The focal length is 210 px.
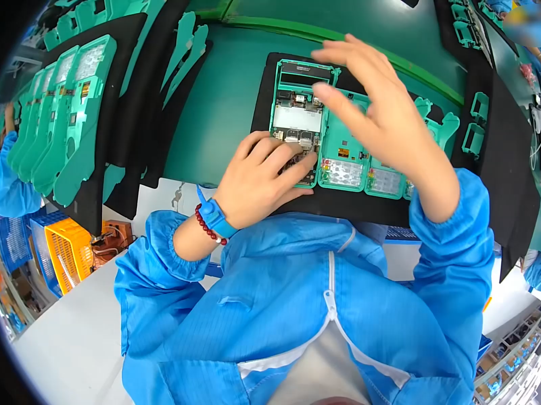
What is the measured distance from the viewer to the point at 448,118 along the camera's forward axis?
0.784 ft

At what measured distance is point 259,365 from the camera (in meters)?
0.144

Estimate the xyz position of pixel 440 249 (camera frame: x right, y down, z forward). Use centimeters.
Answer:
(20.2, 5.8, 18.3)

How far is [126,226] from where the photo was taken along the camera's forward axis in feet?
3.342

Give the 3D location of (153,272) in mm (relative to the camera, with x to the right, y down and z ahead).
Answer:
(-170, 98, 251)

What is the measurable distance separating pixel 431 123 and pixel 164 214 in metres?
0.478

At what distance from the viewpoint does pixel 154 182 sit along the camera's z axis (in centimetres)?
30.1

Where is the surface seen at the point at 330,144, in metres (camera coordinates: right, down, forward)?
(0.087, -0.087, 0.288)

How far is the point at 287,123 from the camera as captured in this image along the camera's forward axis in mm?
277

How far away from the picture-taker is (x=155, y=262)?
249 millimetres

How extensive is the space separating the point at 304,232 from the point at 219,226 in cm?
16.1

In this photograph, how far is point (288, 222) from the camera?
14.84 inches

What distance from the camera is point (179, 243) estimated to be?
26.8 centimetres

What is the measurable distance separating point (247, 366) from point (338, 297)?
122mm

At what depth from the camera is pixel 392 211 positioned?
30.9cm

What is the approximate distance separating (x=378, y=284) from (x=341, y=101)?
0.209m
